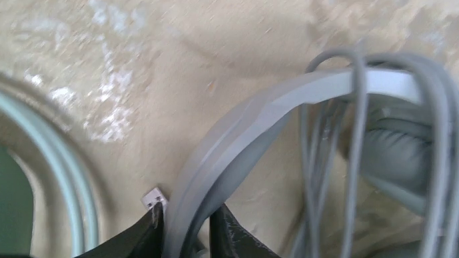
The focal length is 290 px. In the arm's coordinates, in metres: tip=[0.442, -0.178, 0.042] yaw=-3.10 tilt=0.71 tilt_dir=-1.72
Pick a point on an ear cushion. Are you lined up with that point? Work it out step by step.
Ear cushion: pixel (397, 151)
Where the gripper would land if lowered straight down: (188, 196)
Offset right in the image ≈ 0.085 m
Offset up in the image ≈ 0.032 m
Image right, in the arm's axes = (cos(yaw), sin(yaw)) = (cos(-3.10), sin(-3.10)) = (-0.999, -0.042)
Image up, in the arm's axes = (-sin(yaw), cos(yaw)) = (0.042, -0.999)
Move = offset right × image right + offset up × image up = 0.085 × (-0.999, -0.042) + 0.032 × (0.042, -0.999) = (-0.084, -0.036) m
Target = tip + move = (0.442, -0.178) + (-0.084, -0.036) = (0.358, -0.214) m
Length of the move = √((-0.084)² + (-0.036)²) = 0.091 m
Lined up (within 0.02 m)? 0.091 ≥ 0.02, so no
